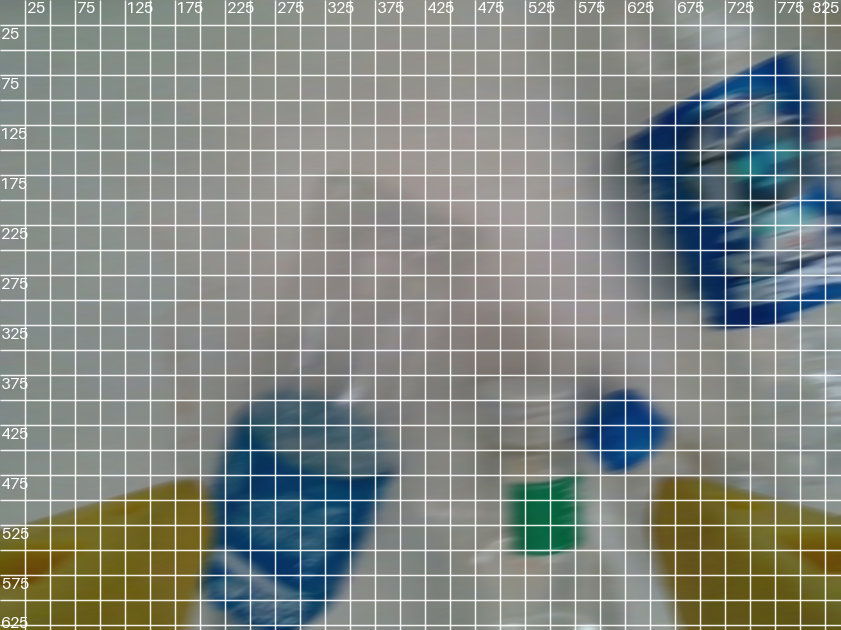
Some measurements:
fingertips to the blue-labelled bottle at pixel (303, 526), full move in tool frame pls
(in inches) 1.7 inches to the left; 2.8 inches down; 2.3 inches forward
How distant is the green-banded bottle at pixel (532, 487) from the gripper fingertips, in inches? 4.1 inches
